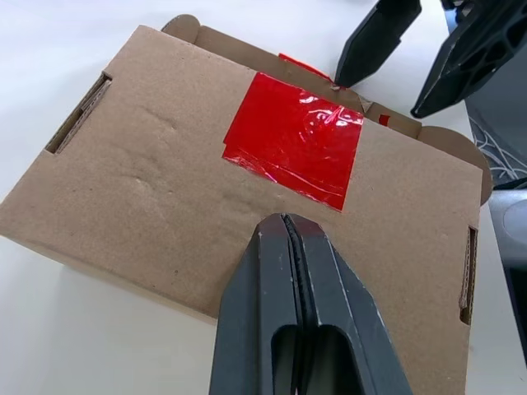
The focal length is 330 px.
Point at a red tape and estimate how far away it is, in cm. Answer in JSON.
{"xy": [290, 136], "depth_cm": 11.8}
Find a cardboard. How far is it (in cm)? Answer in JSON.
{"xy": [130, 195], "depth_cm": 9.8}
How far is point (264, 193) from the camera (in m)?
0.108
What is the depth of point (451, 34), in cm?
13.8
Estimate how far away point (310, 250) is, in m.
0.073
